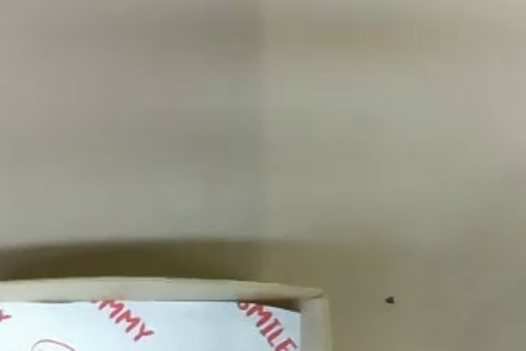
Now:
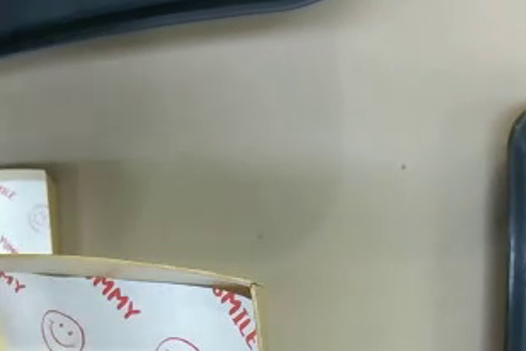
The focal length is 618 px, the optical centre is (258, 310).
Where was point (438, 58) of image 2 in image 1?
[480, 57]
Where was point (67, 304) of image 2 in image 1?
moved
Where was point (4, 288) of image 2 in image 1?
moved
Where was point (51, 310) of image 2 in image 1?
moved
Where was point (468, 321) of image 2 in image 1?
out of view
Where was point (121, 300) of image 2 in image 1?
moved
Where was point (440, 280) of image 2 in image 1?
out of view
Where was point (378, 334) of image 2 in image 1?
out of view
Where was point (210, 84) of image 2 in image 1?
out of view
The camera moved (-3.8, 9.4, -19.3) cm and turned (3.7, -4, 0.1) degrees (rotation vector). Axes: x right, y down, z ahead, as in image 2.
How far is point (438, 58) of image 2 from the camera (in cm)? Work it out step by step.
In image 1: (480, 57)
Lens distortion: too large to triangulate
Estimated depth ≈ 34.7 cm
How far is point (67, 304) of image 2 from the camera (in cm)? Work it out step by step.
In image 1: it moved, so can't triangulate
Estimated depth ≈ 16.3 cm
